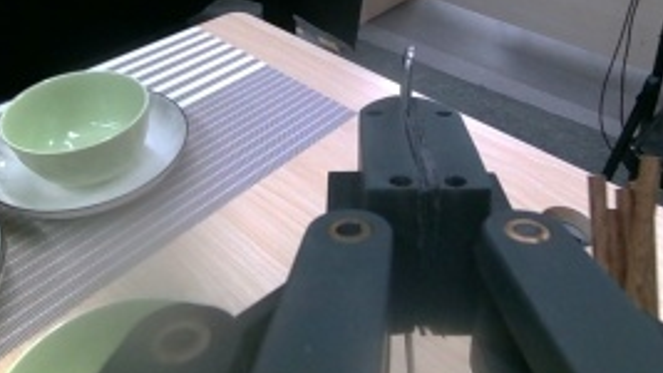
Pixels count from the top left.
I'm about to grab the bowl seen at (73, 123). How wide is it? Reply in plain English.
In reality, the bowl seen at (73, 123) is 4.7 inches wide.

